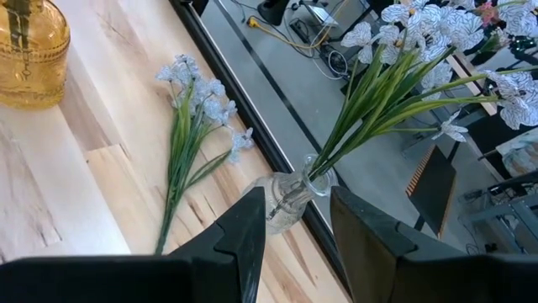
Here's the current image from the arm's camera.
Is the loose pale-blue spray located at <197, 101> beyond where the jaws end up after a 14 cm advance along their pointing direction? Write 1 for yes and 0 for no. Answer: 1
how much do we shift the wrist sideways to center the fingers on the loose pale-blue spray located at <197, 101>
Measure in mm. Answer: left by 115 mm
